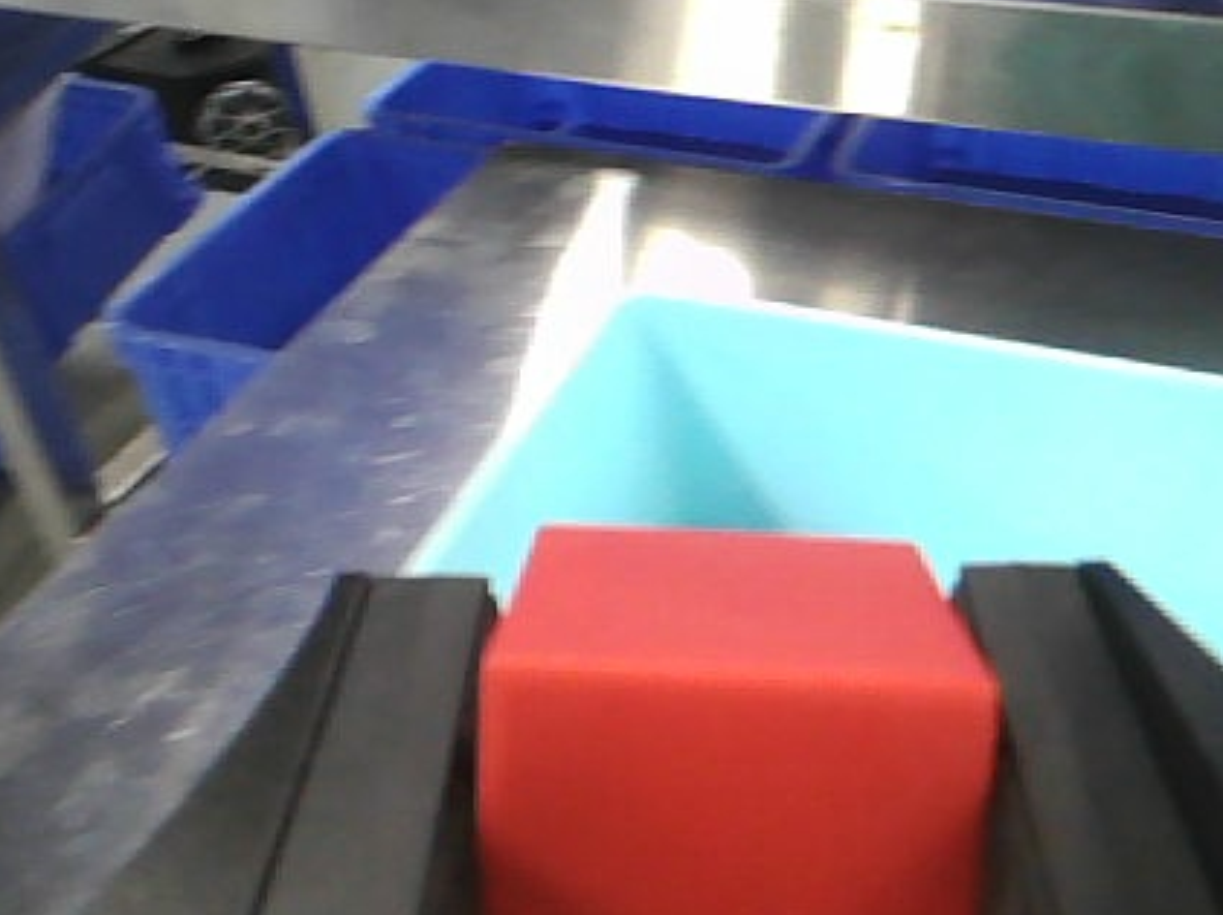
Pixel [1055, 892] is 263 millimetres above the work surface.
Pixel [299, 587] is 0 millimetres above the work surface.
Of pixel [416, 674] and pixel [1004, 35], pixel [1004, 35] is lower.
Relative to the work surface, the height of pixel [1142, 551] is 42 millimetres.
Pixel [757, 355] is 87 millimetres above the work surface.
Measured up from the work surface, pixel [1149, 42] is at 92 millimetres.
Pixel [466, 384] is 0 millimetres above the work surface.
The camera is 335 millimetres above the work surface.
